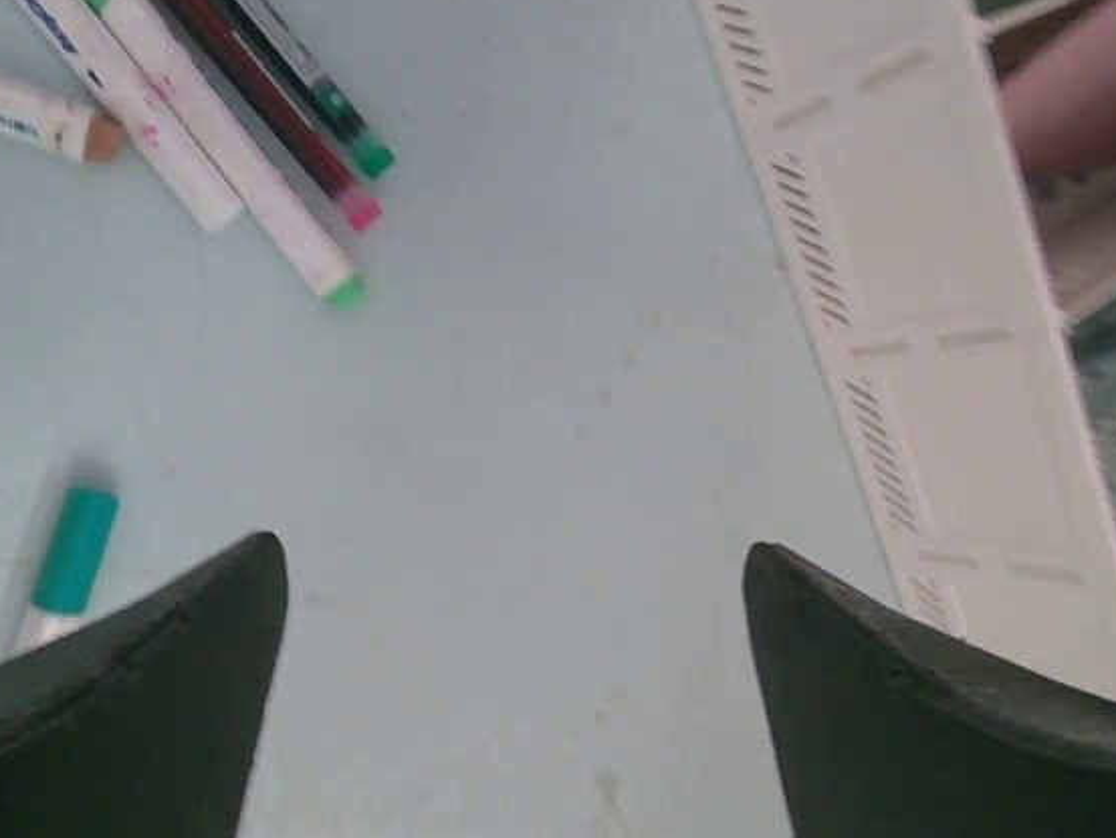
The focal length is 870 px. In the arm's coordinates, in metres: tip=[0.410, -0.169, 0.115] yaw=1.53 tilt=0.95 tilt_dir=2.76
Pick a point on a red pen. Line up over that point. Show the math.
Red pen: pixel (208, 23)
Spot straight below the gripper: (355, 521)
Error right in the picture ≈ -0.040 m
Error up in the picture ≈ 0.128 m
Picture right, in the arm's axes = (cos(yaw), sin(yaw)) = (cos(1.53), sin(1.53)) = (0.041, 0.999)
Picture up, in the arm's axes = (-sin(yaw), cos(yaw)) = (-0.999, 0.041)
Move = error right * picture right + error up * picture up = -0.040 * (0.041, 0.999) + 0.128 * (-0.999, 0.041) = (-0.130, -0.035) m
New position = tip + move = (0.410, -0.169) + (-0.130, -0.035) = (0.280, -0.204) m
Distance to move = sqrt((-0.130)^2 + (-0.035)^2) = 0.135 m
Lined up before the move (within 0.02 m)? 0.135 >= 0.02, so no
